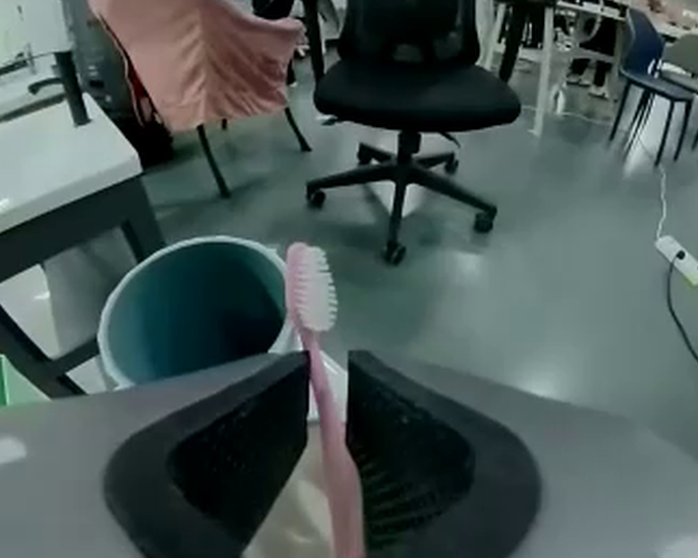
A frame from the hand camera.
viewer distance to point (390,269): 965 millimeters
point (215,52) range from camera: 826 millimeters
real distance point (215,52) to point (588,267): 1403 millimeters
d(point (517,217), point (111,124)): 1277 millimeters
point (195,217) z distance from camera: 1097 millimeters
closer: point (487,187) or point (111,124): Point (111,124)
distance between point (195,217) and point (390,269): 709 millimeters
